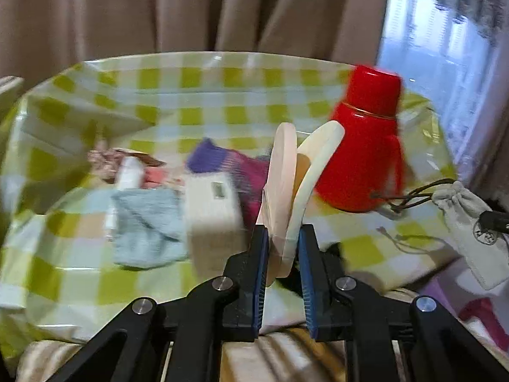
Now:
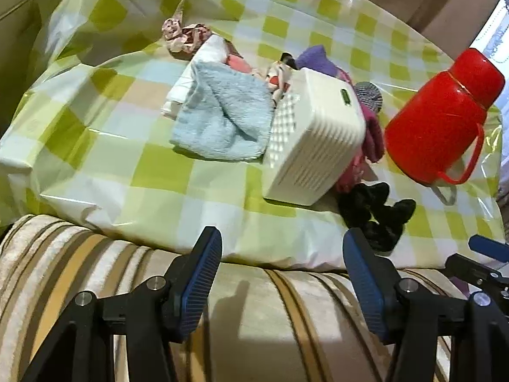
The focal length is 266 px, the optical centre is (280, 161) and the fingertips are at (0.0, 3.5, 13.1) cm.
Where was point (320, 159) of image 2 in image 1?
[216, 249]
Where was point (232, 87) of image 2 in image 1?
[145, 204]
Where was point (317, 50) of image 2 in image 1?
[203, 146]
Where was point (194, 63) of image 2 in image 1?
[113, 193]
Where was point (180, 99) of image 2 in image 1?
[112, 227]
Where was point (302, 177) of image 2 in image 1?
[213, 264]
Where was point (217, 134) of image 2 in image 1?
[146, 247]
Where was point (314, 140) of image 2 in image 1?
[199, 239]
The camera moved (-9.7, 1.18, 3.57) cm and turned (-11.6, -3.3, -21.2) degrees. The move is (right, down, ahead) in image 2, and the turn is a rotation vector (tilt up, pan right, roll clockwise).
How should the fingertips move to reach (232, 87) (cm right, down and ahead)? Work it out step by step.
Same point in image 1: (145, 204)
Lens distortion: too large to triangulate
Depth by eye ≈ 27.3 cm
Right of the camera ≈ -5.2 cm
Down from the camera ≈ -8.0 cm
Offset = (right, down, depth) - fingertips = (-5.2, -8.0, 27.3) - (0.0, 3.5, 13.1) = (-5.2, -11.5, 14.2) cm
Is that point where the fingertips would close? no
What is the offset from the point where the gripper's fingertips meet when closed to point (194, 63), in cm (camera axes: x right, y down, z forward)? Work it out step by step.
Same point in image 1: (113, 193)
Lens distortion: too large to triangulate
Depth by eye ≈ 26.3 cm
Right of the camera ≈ -9.3 cm
Down from the camera ≈ -10.7 cm
Offset = (right, down, depth) - fingertips = (-9.3, -10.7, 26.3) - (0.0, 3.5, 13.1) = (-9.3, -14.2, 13.2) cm
Is that point where the fingertips would close? no
